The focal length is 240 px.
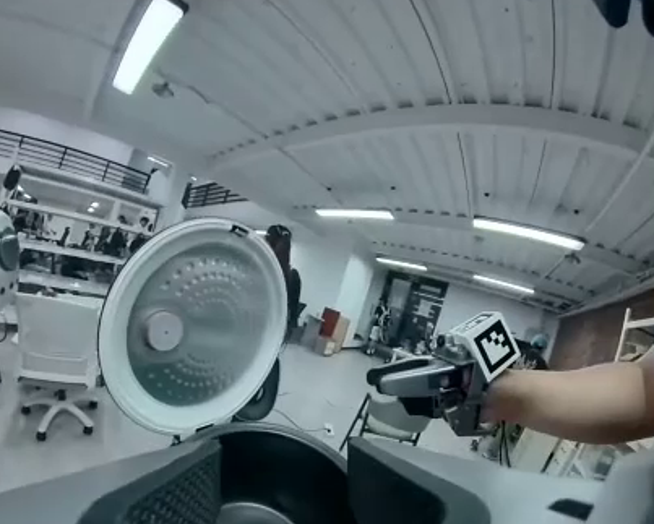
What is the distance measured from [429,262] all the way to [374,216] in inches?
96.08

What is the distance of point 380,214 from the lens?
133.81 inches

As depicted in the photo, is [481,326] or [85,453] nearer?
[481,326]

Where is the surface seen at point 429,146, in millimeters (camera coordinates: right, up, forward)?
(1025, 1165, 2448)

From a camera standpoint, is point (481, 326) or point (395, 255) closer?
point (481, 326)

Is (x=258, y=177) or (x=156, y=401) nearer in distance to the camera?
(x=156, y=401)

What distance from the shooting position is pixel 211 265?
26.2 cm

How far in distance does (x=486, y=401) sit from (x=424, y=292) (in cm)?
547.5

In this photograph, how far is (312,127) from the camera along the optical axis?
2.554 meters

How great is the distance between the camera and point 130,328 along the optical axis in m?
0.177

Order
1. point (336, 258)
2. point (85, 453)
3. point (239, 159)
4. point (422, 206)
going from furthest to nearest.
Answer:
point (336, 258) → point (422, 206) → point (239, 159) → point (85, 453)

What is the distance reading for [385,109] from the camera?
6.929 ft

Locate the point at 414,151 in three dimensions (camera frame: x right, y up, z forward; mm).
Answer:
(924, 1169, 2599)

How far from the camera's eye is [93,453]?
0.701 metres

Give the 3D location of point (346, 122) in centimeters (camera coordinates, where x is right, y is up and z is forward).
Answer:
(21.1, 132.1, 231.5)

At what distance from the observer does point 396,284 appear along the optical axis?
221.87 inches

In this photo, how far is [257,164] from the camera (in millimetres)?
3603

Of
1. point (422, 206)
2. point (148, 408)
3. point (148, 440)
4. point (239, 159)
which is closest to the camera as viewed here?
point (148, 408)

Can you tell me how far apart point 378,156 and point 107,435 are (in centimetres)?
354.8

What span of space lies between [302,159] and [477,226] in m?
2.285

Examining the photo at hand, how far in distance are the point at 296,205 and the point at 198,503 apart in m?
5.123

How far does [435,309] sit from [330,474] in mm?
5488

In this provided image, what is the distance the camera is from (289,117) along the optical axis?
2.512 metres
